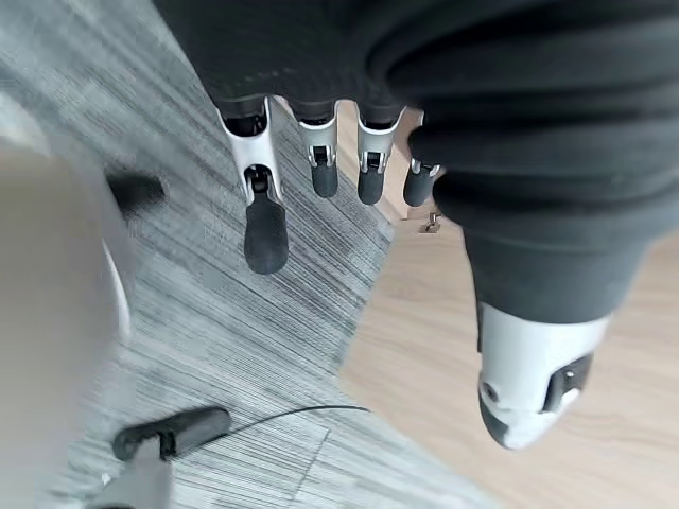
What's the length of the vector from the surface at (202, 106) to the surface at (158, 375)? (Unit: cm)
~48.2 centimetres.

What's the camera-distance offset of the surface at (379, 139) beyond the surface at (487, 259)? (Unit: cm)
~9.4 centimetres.

Along the viewing direction, how far away is the surface at (158, 375)? (Unit: cm)
~59.1 centimetres.

